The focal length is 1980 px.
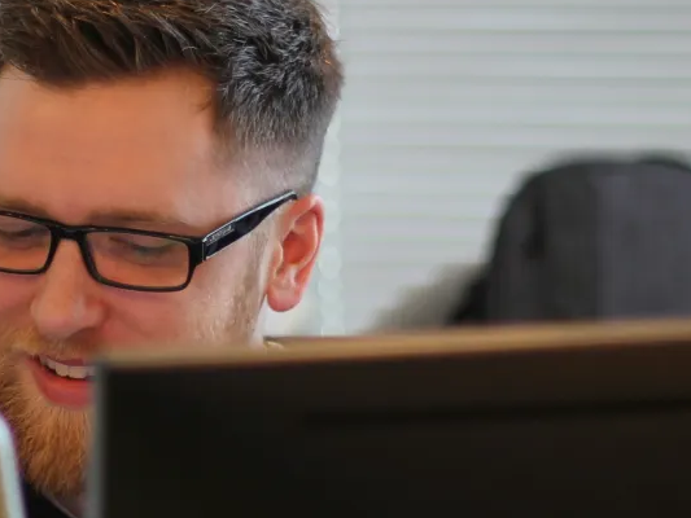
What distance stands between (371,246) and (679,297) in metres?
0.83

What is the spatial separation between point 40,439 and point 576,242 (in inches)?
36.7

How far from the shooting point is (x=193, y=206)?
1.56 m

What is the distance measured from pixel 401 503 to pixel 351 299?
2.24 metres

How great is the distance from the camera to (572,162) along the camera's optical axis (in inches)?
93.1

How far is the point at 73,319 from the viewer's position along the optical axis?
1.51 meters

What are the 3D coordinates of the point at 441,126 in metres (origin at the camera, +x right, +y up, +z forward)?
(0.14, 0.20, 3.05)

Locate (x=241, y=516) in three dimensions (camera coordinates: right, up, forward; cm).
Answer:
(-4, -11, 82)

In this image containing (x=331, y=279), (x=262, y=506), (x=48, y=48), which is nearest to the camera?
(x=262, y=506)

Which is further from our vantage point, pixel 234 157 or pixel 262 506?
pixel 234 157

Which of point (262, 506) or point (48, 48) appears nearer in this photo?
point (262, 506)

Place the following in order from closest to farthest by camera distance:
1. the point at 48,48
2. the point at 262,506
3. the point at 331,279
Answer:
the point at 262,506, the point at 48,48, the point at 331,279

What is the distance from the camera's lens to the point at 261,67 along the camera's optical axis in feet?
5.34

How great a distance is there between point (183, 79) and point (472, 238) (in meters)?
1.52

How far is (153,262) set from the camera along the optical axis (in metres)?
1.55

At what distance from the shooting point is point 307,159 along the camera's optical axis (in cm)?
170

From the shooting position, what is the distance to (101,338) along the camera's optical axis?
1.55m

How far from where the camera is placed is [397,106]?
3.05 m

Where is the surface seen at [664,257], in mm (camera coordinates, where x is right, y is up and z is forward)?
(362, 2, 2310)

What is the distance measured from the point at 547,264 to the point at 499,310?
7cm

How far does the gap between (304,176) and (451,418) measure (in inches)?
33.8

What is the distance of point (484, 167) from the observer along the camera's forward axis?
10.0 feet
